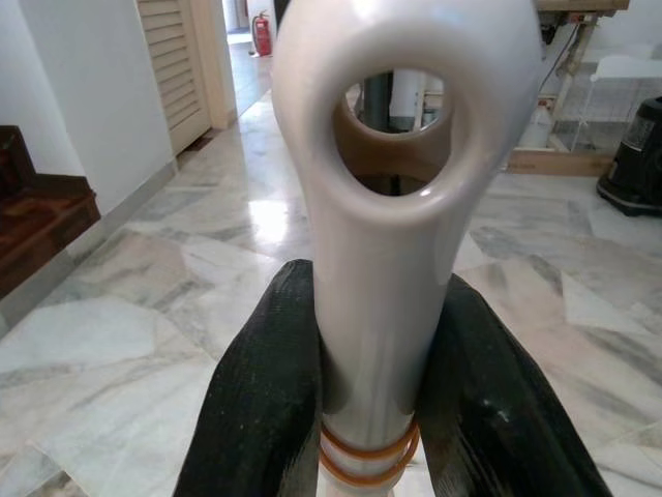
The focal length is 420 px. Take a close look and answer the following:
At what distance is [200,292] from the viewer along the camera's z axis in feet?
4.120

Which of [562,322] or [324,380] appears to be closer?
[324,380]

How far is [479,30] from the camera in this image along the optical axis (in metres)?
0.061

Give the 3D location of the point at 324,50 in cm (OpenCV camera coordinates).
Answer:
(-0.2, -3.1, 6.5)

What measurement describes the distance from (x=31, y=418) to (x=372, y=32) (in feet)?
3.784

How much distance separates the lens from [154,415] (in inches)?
35.84

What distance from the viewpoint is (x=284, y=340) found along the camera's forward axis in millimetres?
64

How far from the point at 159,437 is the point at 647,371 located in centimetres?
112.0

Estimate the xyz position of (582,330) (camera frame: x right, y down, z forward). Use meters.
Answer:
(0.656, 0.221, 1.113)

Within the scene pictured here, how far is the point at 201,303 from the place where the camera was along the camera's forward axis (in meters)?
1.211

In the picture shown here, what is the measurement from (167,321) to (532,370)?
47.55 inches

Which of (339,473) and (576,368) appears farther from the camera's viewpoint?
(576,368)

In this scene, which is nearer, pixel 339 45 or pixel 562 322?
pixel 339 45

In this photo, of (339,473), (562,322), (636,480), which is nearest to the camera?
(339,473)

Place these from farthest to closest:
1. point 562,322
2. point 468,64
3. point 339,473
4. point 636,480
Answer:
point 562,322
point 636,480
point 339,473
point 468,64

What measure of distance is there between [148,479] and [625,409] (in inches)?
39.45

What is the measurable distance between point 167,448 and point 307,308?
0.941 m

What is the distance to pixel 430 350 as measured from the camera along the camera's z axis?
77 millimetres

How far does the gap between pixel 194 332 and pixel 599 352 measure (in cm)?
103.6

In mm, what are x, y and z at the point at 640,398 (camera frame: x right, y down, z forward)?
(679, 336, 936)

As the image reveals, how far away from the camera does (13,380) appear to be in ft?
3.254

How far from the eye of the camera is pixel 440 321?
0.251 ft

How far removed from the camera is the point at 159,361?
1.035 metres
